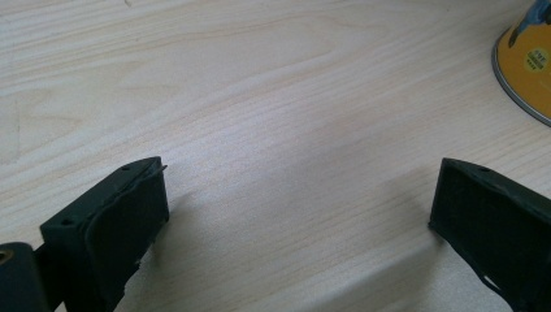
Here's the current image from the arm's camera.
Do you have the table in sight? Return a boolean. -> true
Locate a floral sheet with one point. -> not visible
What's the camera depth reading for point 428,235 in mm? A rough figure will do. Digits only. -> 94
